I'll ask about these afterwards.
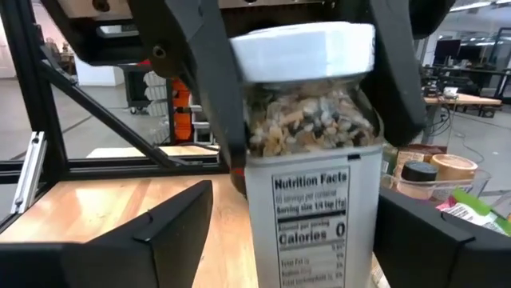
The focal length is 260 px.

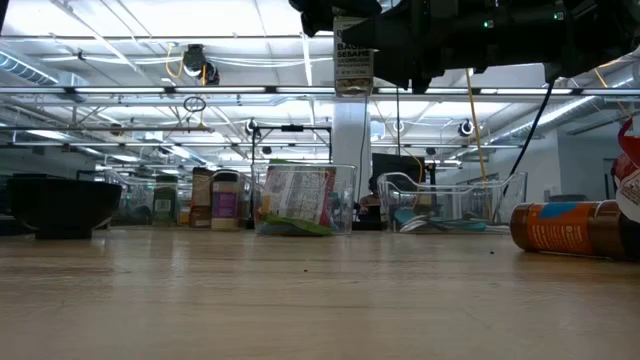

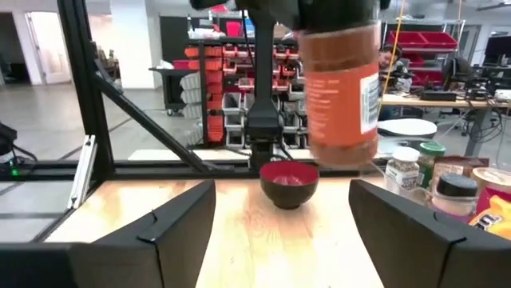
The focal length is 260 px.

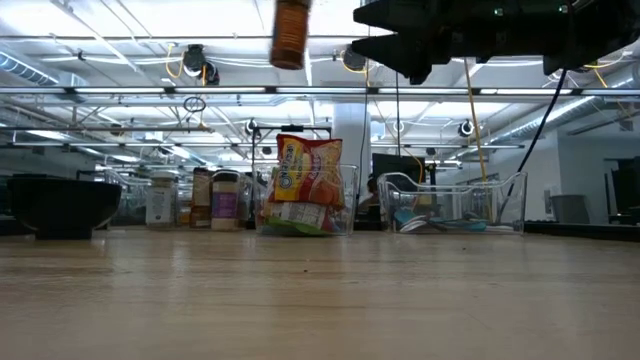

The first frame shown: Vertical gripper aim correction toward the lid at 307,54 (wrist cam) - up
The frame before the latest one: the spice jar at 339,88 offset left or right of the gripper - right 1.4 inches
